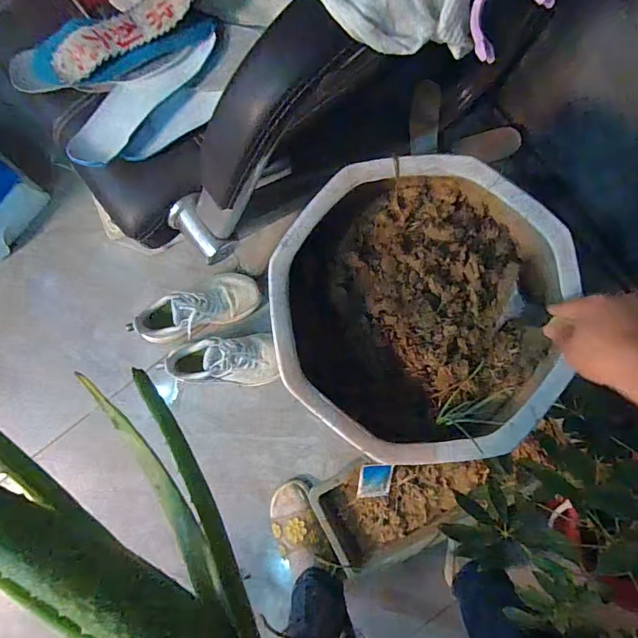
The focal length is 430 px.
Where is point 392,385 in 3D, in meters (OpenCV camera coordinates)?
(0.100, 0.091, 0.585)

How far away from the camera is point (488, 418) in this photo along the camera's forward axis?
560 millimetres

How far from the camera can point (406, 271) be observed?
573mm

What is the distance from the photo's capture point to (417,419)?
0.57 metres

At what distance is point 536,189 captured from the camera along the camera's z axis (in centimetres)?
100.6

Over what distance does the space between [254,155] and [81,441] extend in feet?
2.84

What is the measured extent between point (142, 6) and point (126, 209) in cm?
26.2

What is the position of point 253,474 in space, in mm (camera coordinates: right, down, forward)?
(-151, 359, 987)

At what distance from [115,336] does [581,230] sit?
110.9cm

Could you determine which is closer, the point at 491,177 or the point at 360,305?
the point at 491,177

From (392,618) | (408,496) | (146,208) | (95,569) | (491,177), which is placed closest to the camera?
(95,569)

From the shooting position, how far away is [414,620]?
95.7cm

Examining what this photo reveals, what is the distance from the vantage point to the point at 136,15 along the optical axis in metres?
0.55

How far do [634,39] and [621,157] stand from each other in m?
0.22

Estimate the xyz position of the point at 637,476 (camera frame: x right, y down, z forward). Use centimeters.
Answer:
(44.3, 21.9, 59.4)

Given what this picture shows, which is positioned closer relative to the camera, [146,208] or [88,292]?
[146,208]

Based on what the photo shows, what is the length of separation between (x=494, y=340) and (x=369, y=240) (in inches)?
8.47

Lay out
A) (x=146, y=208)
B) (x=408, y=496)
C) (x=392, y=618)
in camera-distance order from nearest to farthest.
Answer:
(x=146, y=208), (x=408, y=496), (x=392, y=618)

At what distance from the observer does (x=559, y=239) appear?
49.6 centimetres

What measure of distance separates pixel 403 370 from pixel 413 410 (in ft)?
0.18

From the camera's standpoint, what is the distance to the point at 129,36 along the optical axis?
21.07 inches

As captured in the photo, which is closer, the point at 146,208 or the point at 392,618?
the point at 146,208

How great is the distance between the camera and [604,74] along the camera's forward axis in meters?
0.72
